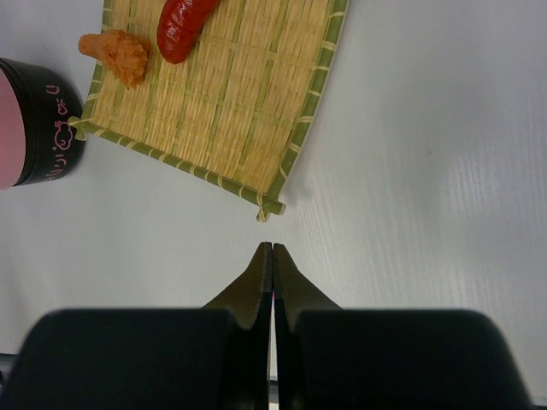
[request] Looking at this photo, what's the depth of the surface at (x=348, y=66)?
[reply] Maybe 22.3cm.
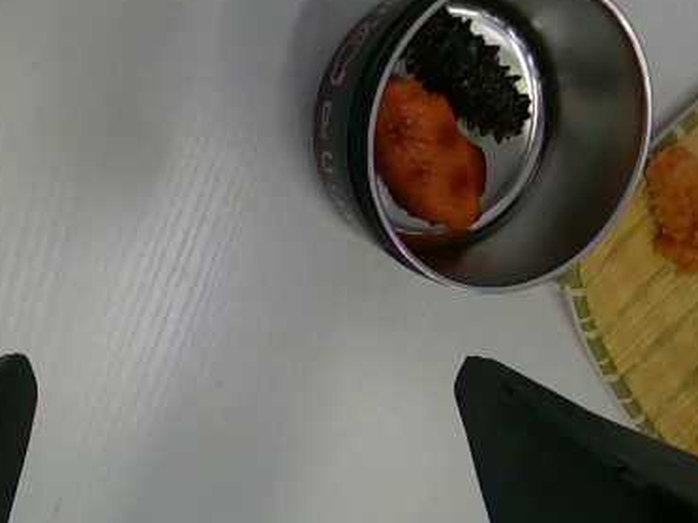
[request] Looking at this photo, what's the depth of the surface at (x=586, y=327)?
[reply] Maybe 37.4cm.
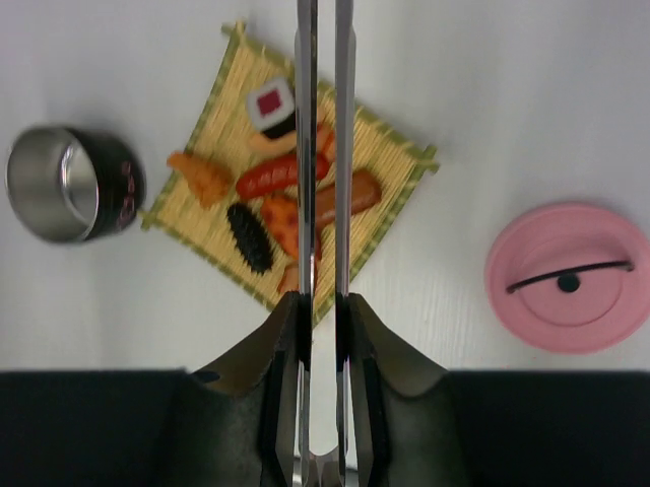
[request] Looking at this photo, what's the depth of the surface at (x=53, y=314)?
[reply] Maybe 50.4cm.
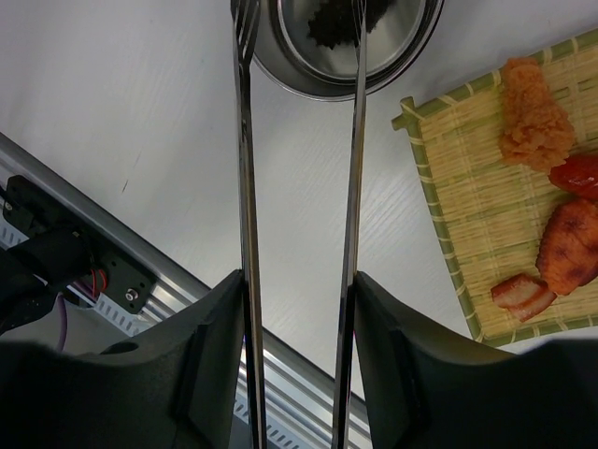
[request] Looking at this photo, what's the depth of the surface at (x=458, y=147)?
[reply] Maybe 26.0cm.
